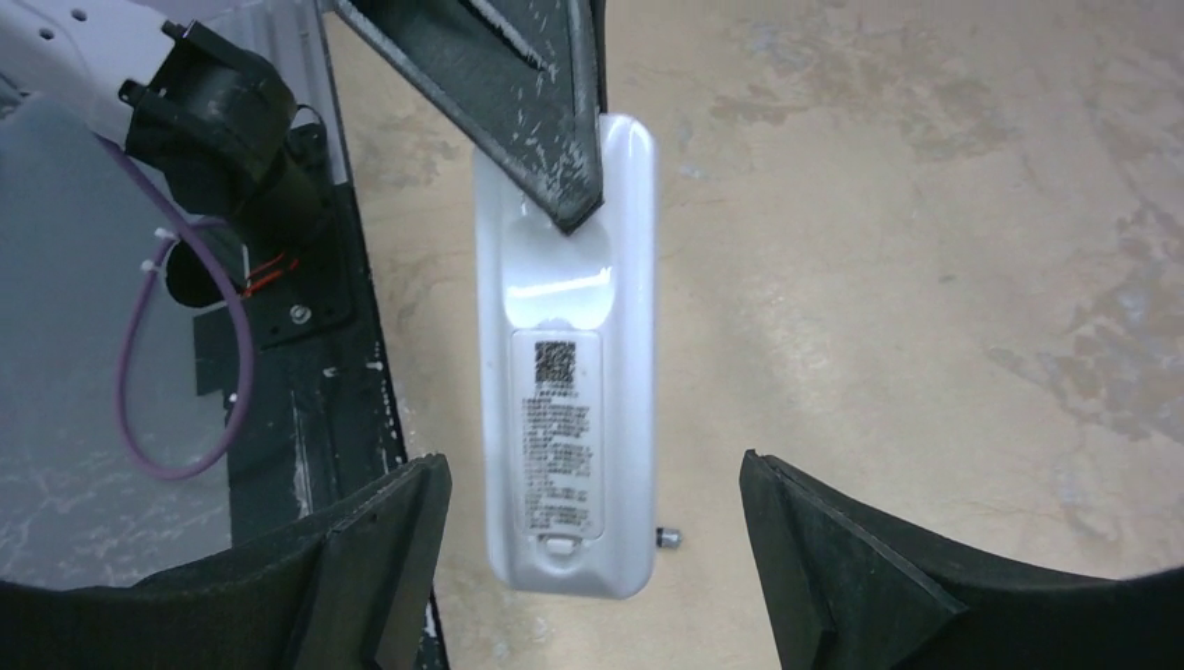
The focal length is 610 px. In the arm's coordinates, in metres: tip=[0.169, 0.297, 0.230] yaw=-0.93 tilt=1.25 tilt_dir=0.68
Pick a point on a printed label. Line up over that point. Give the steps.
Printed label: at (556, 356)
Spot straight below the gripper: (598, 457)
Gap right in the picture ≈ -0.010 m
Gap up in the picture ≈ 0.022 m
Picture right, in the arm's axes = (cos(yaw), sin(yaw)) = (cos(-0.93), sin(-0.93)) = (0.598, -0.802)
Picture up, in the arm's axes = (-sin(yaw), cos(yaw)) = (0.802, 0.598)
Move = gap right × picture right + gap up × picture up = -0.010 × (0.598, -0.802) + 0.022 × (0.802, 0.598) = (0.012, 0.021) m
Goal = tip + move = (0.169, 0.297) + (0.012, 0.021) = (0.181, 0.318) m
Length of the move = √(0.012² + 0.021²) = 0.024 m
Already lined up (within 0.02 m)? 0.024 ≥ 0.02, so no
